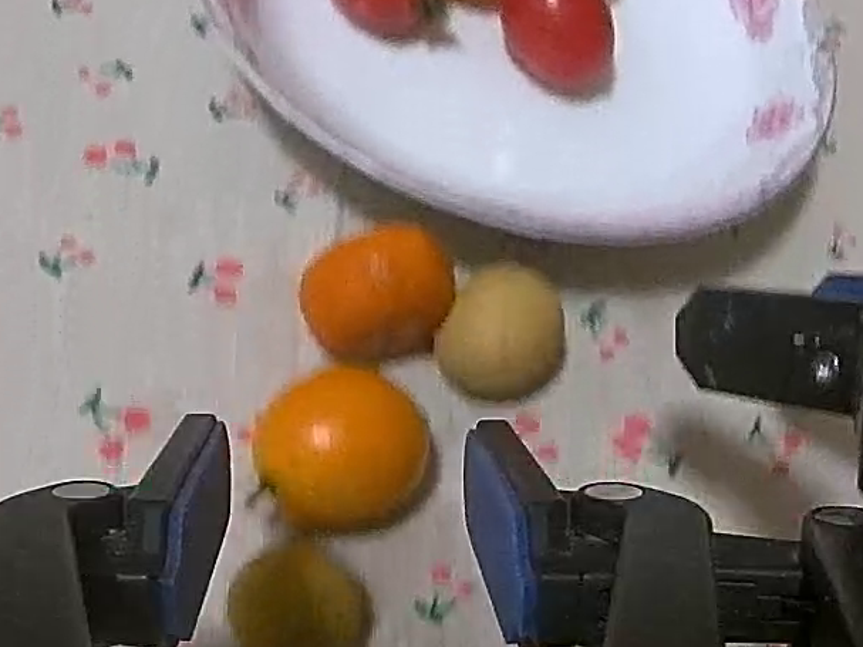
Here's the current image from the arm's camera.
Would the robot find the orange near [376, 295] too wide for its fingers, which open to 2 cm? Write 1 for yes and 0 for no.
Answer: 1
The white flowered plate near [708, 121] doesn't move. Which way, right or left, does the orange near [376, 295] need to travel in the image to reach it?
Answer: right
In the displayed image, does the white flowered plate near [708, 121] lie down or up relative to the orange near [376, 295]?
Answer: up
